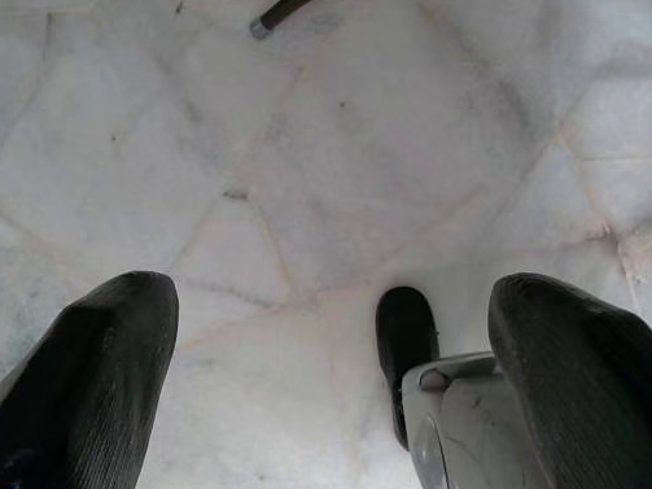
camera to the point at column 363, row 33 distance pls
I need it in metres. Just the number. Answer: 0.71
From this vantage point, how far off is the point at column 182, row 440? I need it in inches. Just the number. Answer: 27
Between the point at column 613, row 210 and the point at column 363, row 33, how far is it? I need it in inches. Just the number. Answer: 15
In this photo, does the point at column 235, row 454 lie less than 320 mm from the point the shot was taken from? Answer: nope
